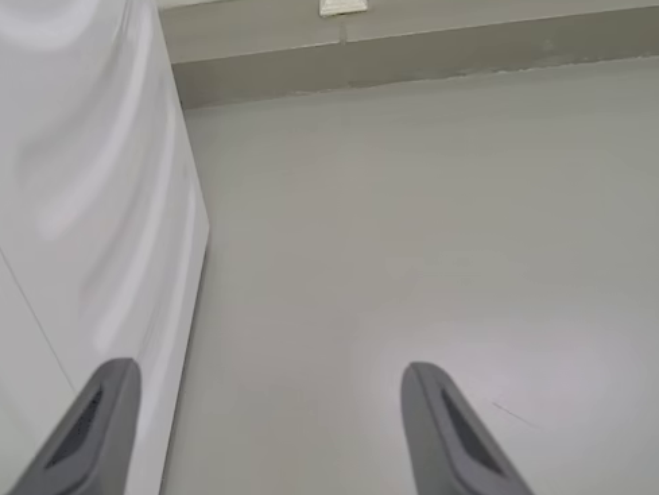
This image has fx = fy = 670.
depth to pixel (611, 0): 90 cm
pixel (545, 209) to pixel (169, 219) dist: 38 cm
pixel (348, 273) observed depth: 65 cm
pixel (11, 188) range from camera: 29 cm
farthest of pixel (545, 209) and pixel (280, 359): pixel (545, 209)
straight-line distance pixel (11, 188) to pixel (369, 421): 33 cm
